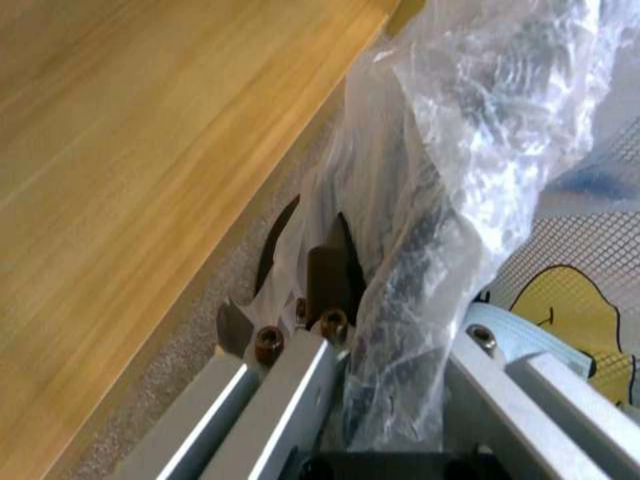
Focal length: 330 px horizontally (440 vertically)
Is point (242,264) more remote from the camera than point (274,378)? Yes or no? Answer: yes
Tell me how far into the scene point (326,338) sits, measured from the camera. I need it in centimeters. Answer: 10.4 cm
Work out how far point (283,68) is from point (195,36). I need it in centimeters. Answer: 8.7 cm
Can you measure point (326,338) to point (518,432), in centimeters? Answer: 5.4 cm
is point (518,432) behind point (283,68) depth-wise
Yes or no? Answer: no
Which is at less depth: point (195,36) or point (527,453)? Answer: point (527,453)
Let me check the distance from point (242,264) to point (527,453). I need it in centimeters. Answer: 33.3 cm
